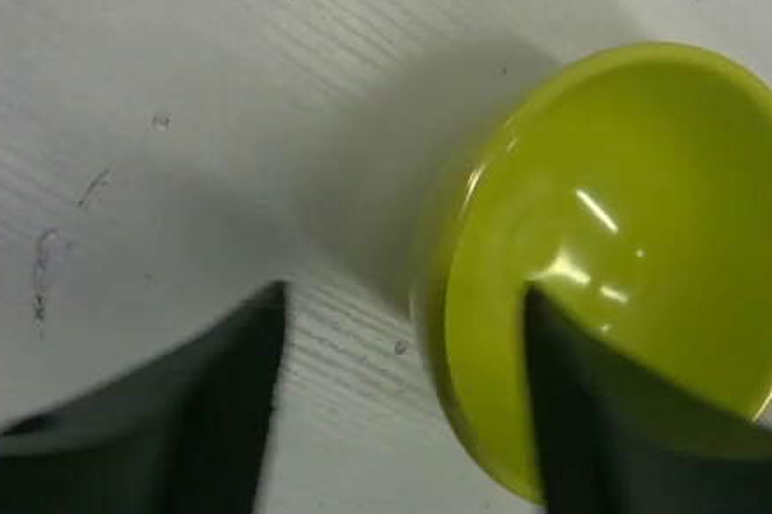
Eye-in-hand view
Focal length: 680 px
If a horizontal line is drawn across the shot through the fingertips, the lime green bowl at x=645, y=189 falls above it.
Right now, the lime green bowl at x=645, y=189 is 8.6 centimetres from the gripper tips.
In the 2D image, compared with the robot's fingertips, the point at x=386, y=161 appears higher.
